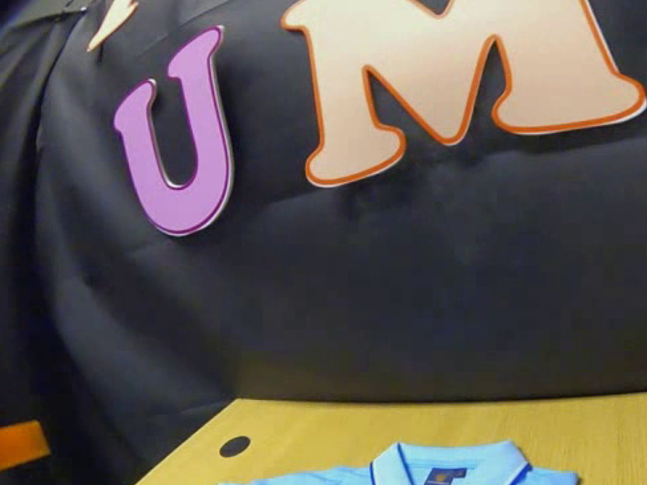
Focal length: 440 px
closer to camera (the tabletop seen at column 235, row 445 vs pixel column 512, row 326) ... pixel column 512, row 326
